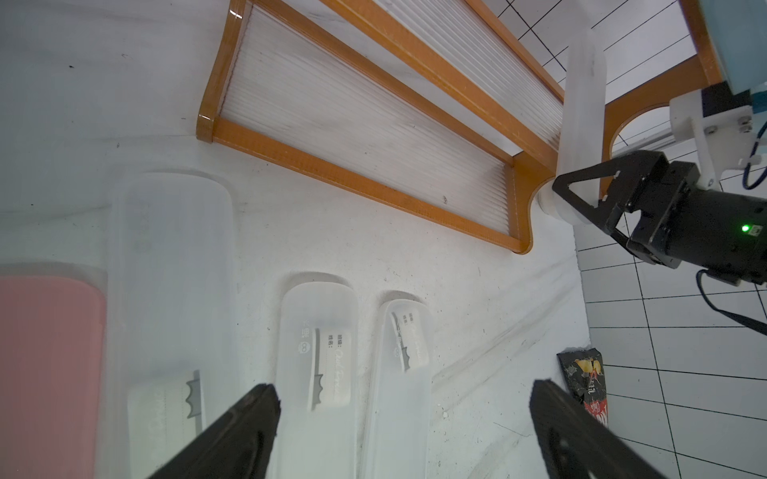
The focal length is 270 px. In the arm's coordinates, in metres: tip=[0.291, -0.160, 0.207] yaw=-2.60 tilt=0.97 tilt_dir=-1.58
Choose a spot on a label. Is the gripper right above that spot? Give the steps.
Label: pixel (406, 321)
Spot straight below the gripper: (265, 357)
Gap right in the picture ≈ 0.149 m
Gap up in the picture ≈ 0.030 m
Picture right, in the arm's axes = (cos(yaw), sin(yaw)) = (cos(-2.60), sin(-2.60)) = (-0.857, -0.516)
Picture up, in the arm's axes = (-sin(yaw), cos(yaw)) = (0.516, -0.857)
Move = gap right × picture right + gap up × picture up = 0.149 × (-0.857, -0.516) + 0.030 × (0.516, -0.857) = (-0.112, -0.103) m
Goal = tip + move = (0.291, -0.160) + (-0.112, -0.103) = (0.179, -0.263) m
Length of the move = √((-0.112)² + (-0.103)²) = 0.152 m
Lined up (within 0.02 m)? 0.152 ≥ 0.02, so no
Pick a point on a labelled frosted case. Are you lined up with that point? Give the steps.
Labelled frosted case: pixel (400, 386)
Spot straight below the gripper: (265, 357)
Gap right in the picture ≈ 0.143 m
Gap up in the picture ≈ -0.036 m
Picture right, in the arm's axes = (cos(yaw), sin(yaw)) = (cos(-2.60), sin(-2.60)) = (-0.857, -0.516)
Picture up, in the arm's axes = (-sin(yaw), cos(yaw)) = (0.516, -0.857)
Move = gap right × picture right + gap up × picture up = 0.143 × (-0.857, -0.516) + (-0.036) × (0.516, -0.857) = (-0.141, -0.043) m
Goal = tip + move = (0.291, -0.160) + (-0.141, -0.043) = (0.150, -0.203) m
Length of the move = √((-0.141)² + (-0.043)²) = 0.147 m
Lined up (within 0.02 m)? 0.147 ≥ 0.02, so no
